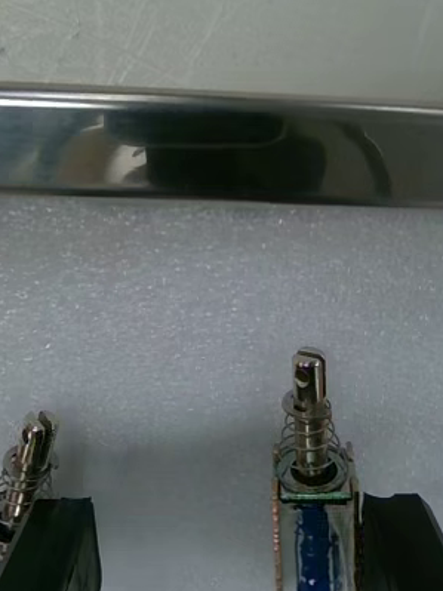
What's the depth to pixel column 138, row 6? Round it. About 0.09 metres.
Tell me how far into the scene pixel column 265, row 403 sits, measured from the camera. Round it. Depth: 0.12 metres.
Say the depth of pixel column 360, row 456. Round it. About 0.12 metres.
How much farther off is pixel column 8, row 335 than pixel column 314, row 178? Round it. By about 0.03 metres.
Report the depth value at pixel column 134, row 446. Round it. About 0.12 metres.
For this image, determine the depth of pixel column 277, row 344. Round it. It's about 0.11 metres away.
how far between pixel column 265, row 403 and pixel column 314, row 178
Round it. Looks like 0.06 metres.
Tell me the distance between pixel column 138, row 6 and pixel column 134, row 446. Round it. That's roughly 0.08 metres.
